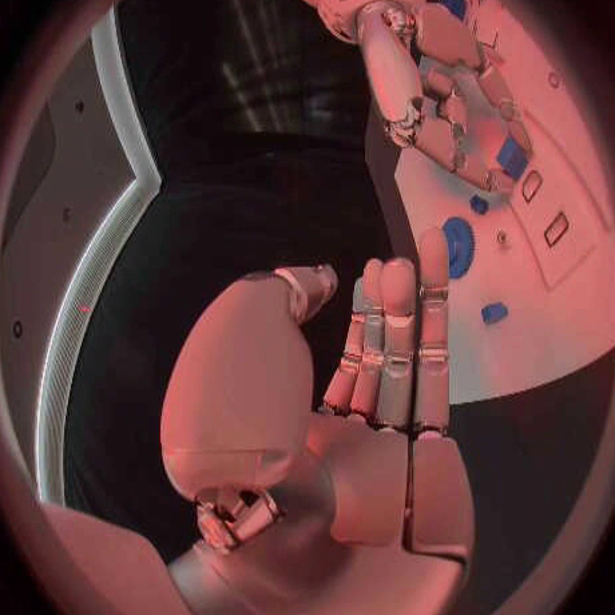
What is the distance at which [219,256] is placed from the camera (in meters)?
0.81

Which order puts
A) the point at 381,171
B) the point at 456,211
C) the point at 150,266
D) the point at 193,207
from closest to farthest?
the point at 456,211, the point at 381,171, the point at 150,266, the point at 193,207

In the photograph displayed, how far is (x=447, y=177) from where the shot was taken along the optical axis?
0.18 metres

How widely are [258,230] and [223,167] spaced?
70.3cm

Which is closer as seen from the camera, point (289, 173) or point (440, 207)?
point (440, 207)

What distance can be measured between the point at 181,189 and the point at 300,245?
1053 millimetres

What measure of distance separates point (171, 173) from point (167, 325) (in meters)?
1.19

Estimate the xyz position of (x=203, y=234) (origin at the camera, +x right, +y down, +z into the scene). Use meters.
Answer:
(-0.566, -0.319, 0.869)

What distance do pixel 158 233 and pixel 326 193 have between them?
1050mm

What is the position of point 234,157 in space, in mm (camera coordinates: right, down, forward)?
(-551, -909, 1131)

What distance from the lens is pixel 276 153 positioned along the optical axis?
116.8cm

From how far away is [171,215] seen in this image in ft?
3.06

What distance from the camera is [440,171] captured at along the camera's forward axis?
19.5 cm

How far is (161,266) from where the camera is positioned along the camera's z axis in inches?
29.86

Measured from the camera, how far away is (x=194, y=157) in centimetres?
107.3

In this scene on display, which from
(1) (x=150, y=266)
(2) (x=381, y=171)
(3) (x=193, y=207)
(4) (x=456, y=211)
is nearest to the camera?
(4) (x=456, y=211)

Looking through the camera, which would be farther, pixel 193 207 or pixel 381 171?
pixel 193 207

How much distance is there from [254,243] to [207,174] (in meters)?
0.79

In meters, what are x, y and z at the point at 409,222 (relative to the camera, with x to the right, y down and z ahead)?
(0.203, -0.136, 0.312)

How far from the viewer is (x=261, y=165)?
3.726 feet

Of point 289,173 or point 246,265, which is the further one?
point 289,173

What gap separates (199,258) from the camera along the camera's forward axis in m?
0.80

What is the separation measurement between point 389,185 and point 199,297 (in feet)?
2.56
